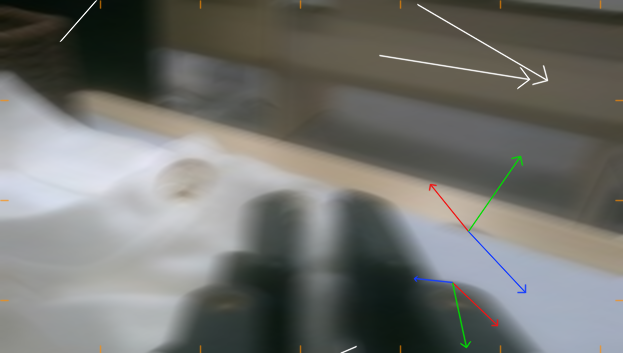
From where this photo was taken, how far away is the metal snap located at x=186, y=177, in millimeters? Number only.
136
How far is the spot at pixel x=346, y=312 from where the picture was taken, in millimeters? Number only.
87
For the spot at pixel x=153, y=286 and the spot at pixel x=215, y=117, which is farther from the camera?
spot at pixel x=215, y=117
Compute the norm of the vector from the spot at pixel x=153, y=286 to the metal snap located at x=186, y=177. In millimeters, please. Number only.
34
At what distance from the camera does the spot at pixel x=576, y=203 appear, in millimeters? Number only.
1681
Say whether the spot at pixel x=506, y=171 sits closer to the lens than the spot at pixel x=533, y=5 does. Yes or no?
No.
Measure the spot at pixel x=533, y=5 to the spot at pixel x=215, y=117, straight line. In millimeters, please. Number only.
1391
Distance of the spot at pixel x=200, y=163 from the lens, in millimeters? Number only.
138
